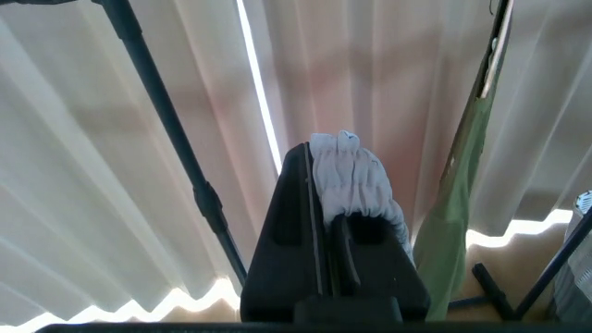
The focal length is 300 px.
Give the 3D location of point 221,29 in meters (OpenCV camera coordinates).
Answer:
(-0.114, -0.211, 0.451)

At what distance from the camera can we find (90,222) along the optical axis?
2.279ft

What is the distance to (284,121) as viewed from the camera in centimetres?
57.4

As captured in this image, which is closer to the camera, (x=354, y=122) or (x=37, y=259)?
(x=354, y=122)

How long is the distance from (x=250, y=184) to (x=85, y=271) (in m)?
0.56

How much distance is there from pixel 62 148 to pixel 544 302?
1.28m

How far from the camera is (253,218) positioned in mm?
743

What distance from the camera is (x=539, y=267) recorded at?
94.0 centimetres

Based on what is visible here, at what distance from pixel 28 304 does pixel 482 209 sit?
4.635ft

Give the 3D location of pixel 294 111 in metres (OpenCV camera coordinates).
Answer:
(-0.002, -0.105, 0.566)

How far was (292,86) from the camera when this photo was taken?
1.746ft

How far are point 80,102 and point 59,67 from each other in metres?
0.06

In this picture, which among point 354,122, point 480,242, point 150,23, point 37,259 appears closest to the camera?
point 150,23

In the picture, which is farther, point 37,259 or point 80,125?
point 37,259

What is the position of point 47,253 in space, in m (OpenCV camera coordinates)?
(-0.634, 0.222, 0.745)

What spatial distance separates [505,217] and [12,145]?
4.005 ft

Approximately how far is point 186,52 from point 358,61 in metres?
0.28

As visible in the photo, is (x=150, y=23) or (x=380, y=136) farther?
(x=380, y=136)

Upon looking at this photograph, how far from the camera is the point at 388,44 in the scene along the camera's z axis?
498 mm

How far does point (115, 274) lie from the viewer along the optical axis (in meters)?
0.83

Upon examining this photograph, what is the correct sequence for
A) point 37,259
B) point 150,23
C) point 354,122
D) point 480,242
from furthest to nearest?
point 480,242, point 37,259, point 354,122, point 150,23

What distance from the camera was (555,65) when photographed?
0.57 m

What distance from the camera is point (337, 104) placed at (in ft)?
1.85
